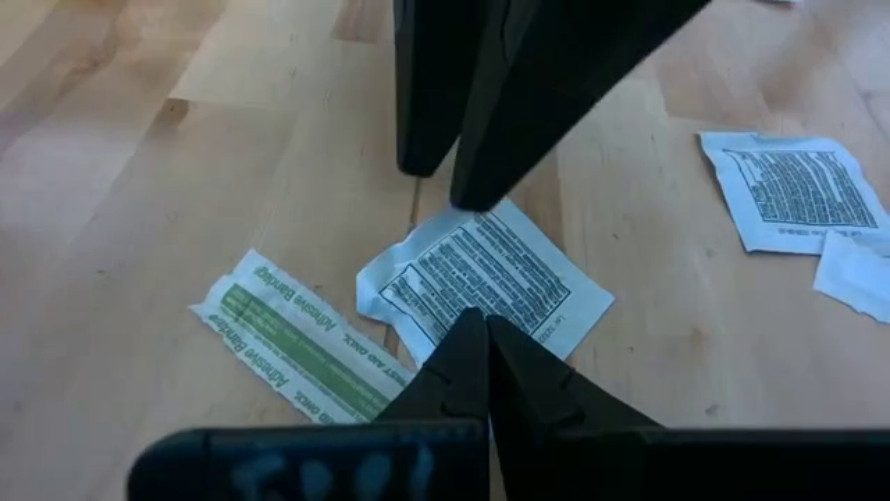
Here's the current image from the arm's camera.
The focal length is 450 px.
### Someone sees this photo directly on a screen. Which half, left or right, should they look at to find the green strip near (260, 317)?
left

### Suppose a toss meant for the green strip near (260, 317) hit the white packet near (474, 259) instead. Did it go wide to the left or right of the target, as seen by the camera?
right

